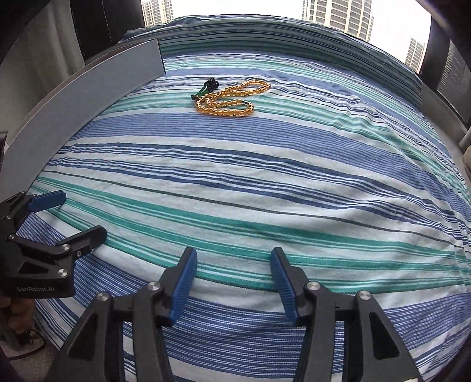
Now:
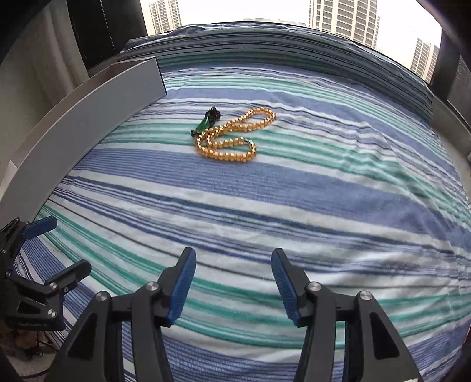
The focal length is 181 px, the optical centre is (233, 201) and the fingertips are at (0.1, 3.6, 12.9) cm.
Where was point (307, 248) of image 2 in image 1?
[311, 184]
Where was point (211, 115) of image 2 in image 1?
[210, 84]
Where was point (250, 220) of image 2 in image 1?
[252, 159]
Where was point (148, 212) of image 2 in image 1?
[147, 159]
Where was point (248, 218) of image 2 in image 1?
[250, 157]
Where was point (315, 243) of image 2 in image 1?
[319, 181]
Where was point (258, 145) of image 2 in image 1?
[255, 105]
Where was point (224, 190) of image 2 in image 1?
[224, 136]
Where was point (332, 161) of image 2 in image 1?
[326, 120]
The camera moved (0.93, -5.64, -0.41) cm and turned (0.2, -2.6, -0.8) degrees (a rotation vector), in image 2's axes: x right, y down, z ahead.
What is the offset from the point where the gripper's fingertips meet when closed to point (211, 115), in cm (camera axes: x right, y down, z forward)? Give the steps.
Match in image 1: (210, 84)
Lens distortion: too large to triangulate
Depth ≈ 25.0 cm
Right of the camera ≈ -3.4 cm
Down from the camera ≈ -13.0 cm
From the fingertips = (right, down, depth) - fingertips = (-3.4, -13.0, 25.0) - (0.1, 3.6, 12.9) = (-3.5, -16.6, 12.1) cm
Would the fingertips close on that exact spot? no
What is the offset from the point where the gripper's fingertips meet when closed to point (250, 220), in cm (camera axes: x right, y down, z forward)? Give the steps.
Match in image 1: (252, 159)
Lens distortion: small
Corrected for the turn = (252, 159) rotated by (-0.2, 2.6, 0.8) degrees = (261, 160)
Shift in y = 160 - 220 = -60 px
Pixels from centre = 160 - 201 = -41 px
Depth = (focal length · move down - pixels from centre · move ahead) / shift = (181 · (-5.64) - (-41) · (-0.41)) / (-60) = (-1020.84 - 16.81) / (-60) = -1037.65 / (-60) = 17.3 cm
Right of the camera = (x - centre x) · depth / focal length = (250 - 233) · 17.3 / 181 = 1.6 cm
Down from the camera = (y - centre y) · depth / focal length = (220 - 201) · 17.3 / 181 = 1.8 cm
From the fingertips = (right, down, depth) - fingertips = (1.6, 1.8, 17.3) - (0.1, 3.6, 12.9) = (1.5, -1.8, 4.4) cm
Would the fingertips close on that exact spot? no
